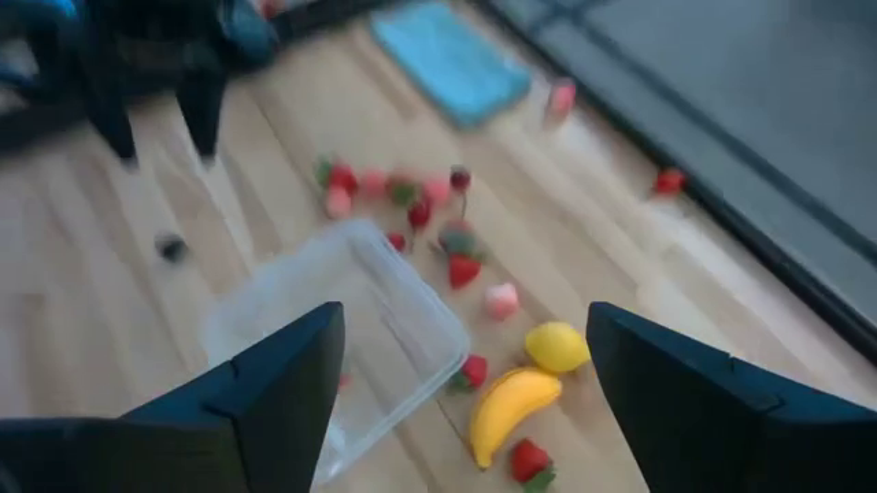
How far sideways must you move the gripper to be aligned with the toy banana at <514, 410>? Just about 54 mm right.
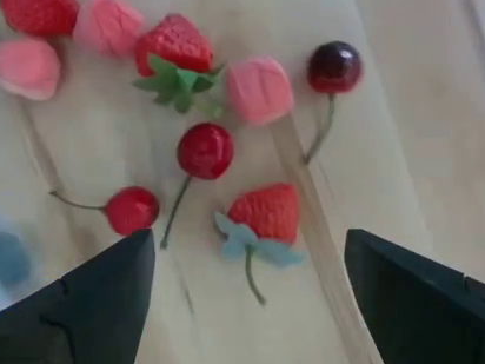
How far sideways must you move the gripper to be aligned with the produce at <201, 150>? Just about 20 mm left.
